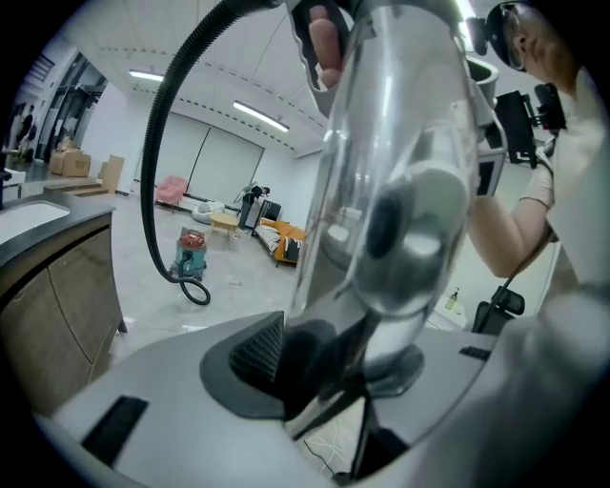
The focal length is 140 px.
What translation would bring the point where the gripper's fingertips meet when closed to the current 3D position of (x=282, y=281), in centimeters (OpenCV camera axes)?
(-37.7, 51.5, 194.7)

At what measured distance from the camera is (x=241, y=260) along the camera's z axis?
7.089ft

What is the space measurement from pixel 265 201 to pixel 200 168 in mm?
2250

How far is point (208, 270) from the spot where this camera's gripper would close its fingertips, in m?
1.880

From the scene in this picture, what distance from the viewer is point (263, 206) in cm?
360.1

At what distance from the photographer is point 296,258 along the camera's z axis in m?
2.514

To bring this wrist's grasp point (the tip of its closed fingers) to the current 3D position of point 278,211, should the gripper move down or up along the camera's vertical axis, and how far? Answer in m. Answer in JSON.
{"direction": "up", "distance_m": 0.977}

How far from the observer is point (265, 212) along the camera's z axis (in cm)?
383.2

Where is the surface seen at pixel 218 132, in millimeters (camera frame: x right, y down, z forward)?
(-2571, -3185, 3173)

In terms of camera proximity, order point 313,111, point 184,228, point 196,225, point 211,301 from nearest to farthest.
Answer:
1. point 211,301
2. point 184,228
3. point 313,111
4. point 196,225

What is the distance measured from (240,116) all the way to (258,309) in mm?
4532

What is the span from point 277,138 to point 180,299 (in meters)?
4.630

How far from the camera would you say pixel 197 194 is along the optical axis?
3502 millimetres

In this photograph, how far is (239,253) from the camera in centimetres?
239.7

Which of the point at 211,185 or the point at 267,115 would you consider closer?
the point at 267,115

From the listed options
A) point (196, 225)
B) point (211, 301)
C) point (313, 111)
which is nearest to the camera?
point (211, 301)

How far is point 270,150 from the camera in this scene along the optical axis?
397.6cm

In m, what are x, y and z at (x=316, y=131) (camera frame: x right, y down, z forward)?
(0.189, -2.330, 2.556)

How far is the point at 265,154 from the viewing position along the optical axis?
13.030 feet

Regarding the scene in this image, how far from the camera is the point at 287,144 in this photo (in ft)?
13.154

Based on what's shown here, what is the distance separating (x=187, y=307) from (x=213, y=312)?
0.217 metres

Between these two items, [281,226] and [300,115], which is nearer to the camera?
[300,115]

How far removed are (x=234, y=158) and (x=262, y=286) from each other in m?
4.005

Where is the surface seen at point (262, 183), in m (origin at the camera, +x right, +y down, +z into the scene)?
(-1.413, -1.865, 4.219)

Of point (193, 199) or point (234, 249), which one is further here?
point (193, 199)

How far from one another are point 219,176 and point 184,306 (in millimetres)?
4053
